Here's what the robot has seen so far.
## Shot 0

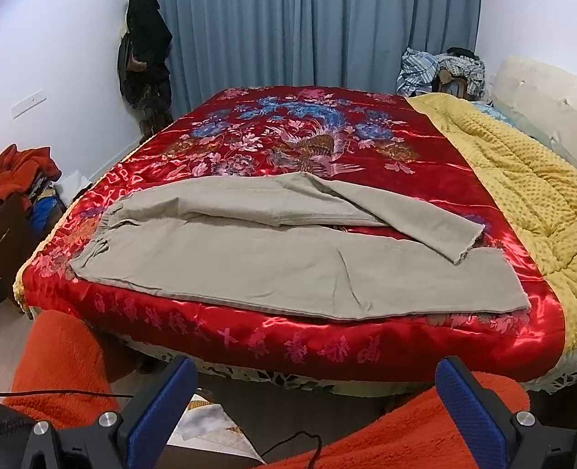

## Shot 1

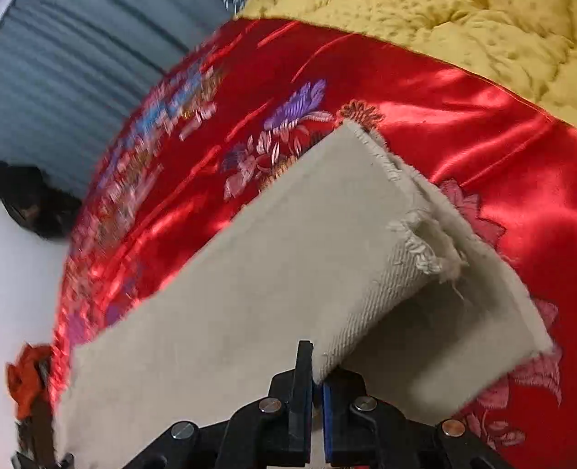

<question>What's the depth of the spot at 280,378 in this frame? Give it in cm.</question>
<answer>8.9</answer>
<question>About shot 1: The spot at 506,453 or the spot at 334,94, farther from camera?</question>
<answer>spot at 334,94</answer>
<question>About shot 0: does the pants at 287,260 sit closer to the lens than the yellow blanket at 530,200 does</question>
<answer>yes</answer>
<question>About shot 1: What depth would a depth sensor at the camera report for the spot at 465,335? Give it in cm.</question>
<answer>8.7</answer>
